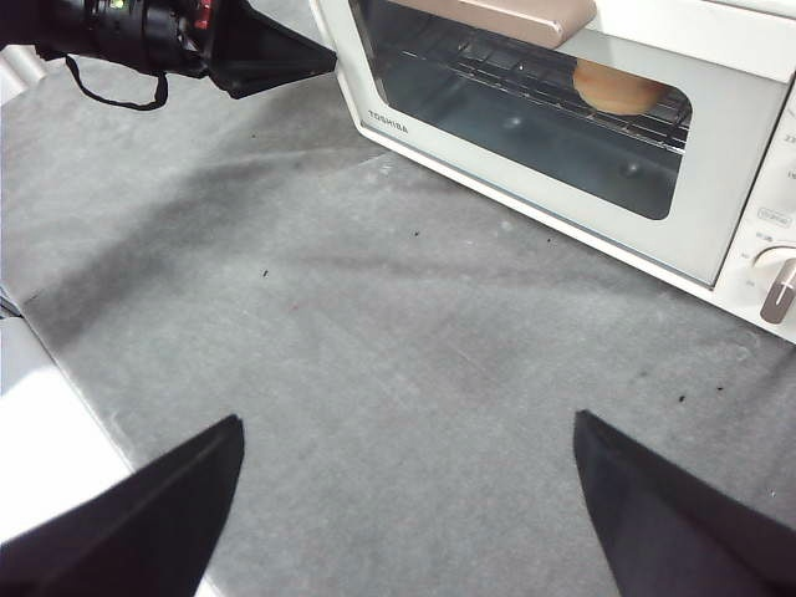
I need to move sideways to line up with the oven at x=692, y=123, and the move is 12.4 cm right.
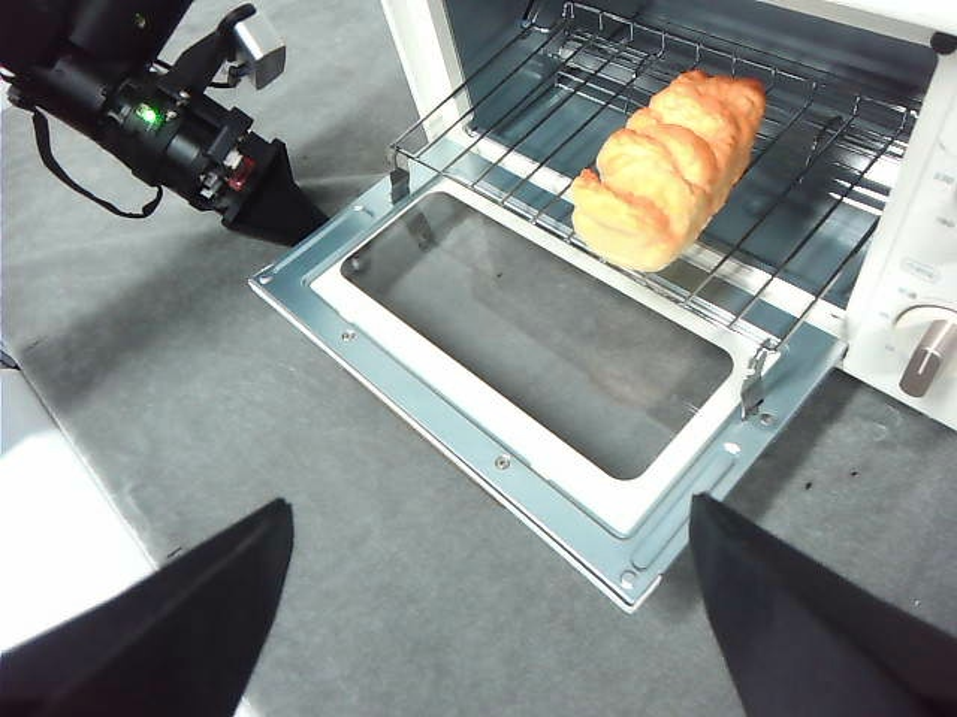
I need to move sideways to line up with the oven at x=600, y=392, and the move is 6.2 cm right.
